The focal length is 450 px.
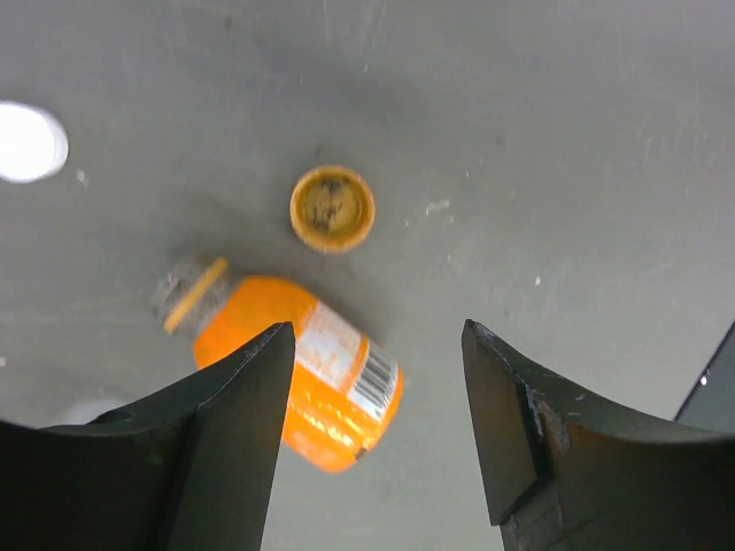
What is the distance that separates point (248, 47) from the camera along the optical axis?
0.654 feet

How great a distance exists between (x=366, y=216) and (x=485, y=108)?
78 millimetres

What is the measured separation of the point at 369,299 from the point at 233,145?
0.104m

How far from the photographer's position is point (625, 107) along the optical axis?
22.5 centimetres

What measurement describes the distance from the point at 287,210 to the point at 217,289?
0.173 feet

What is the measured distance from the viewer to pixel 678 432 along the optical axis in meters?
0.062

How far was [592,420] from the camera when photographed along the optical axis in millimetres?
68

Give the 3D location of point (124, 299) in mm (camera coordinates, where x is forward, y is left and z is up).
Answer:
(232, 129, -12)

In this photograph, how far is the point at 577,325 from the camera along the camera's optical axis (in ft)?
0.868

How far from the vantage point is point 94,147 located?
206 mm

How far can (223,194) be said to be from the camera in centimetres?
21.9

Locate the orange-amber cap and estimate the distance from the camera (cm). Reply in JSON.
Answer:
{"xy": [332, 208], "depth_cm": 22.6}

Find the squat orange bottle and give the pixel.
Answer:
(293,367)

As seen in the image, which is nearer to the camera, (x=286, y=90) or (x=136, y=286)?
(x=286, y=90)

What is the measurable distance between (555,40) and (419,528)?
30.5cm

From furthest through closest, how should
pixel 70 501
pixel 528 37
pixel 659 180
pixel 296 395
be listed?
pixel 659 180 > pixel 528 37 > pixel 296 395 > pixel 70 501

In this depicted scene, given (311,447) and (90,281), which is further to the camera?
(90,281)

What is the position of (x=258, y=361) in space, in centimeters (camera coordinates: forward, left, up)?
(11.0, 2.8, -2.1)

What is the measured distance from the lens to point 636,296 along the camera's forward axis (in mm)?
262
